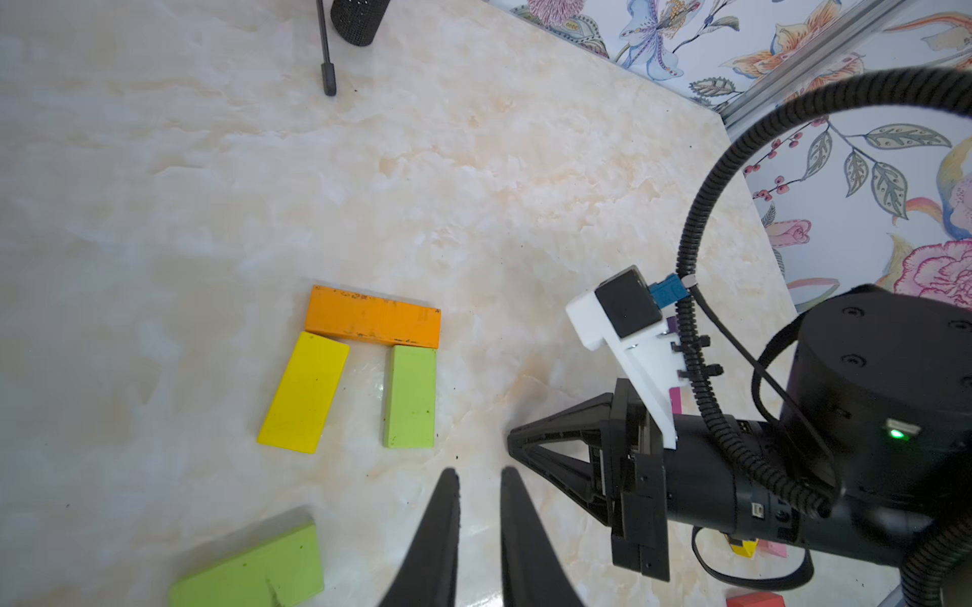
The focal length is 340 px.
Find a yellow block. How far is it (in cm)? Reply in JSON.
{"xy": [304, 393], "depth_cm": 19.5}
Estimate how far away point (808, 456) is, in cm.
14.7
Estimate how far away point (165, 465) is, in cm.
17.1
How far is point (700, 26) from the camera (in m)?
0.534
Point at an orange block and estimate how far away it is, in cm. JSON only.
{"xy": [374, 317], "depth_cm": 22.7}
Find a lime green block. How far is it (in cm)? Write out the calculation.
Position in the image: (410, 397)
Edges: (385, 396), (436, 398)
Size in the image = √((436 − 385)² + (398 − 396)²) = 51 px
Actual size ≈ 3.3 cm
Distance from the camera = focal length × actual size ÷ size in the image = 340 × 3.3 ÷ 51 = 22.0 cm
